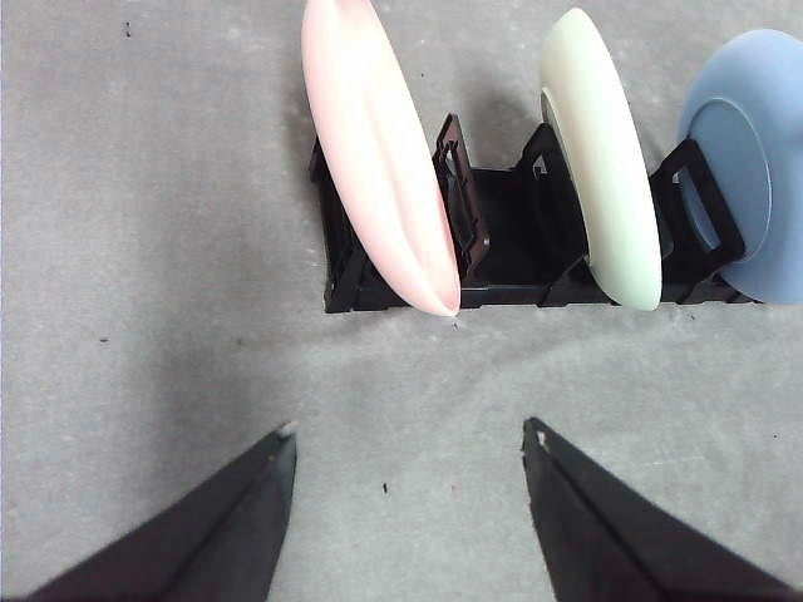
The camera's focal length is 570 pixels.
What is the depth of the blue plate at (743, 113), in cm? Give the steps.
Actual size ≈ 18.1 cm
Opposite edges: (740, 36), (740, 291)
Size in the image = 291 - 36 = 255 px
Distance from the camera = focal length * actual size / size in the image = 570 * 18.1 / 255 = 40.5 cm
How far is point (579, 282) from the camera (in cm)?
41.0
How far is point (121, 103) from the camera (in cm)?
39.5
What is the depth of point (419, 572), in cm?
32.0
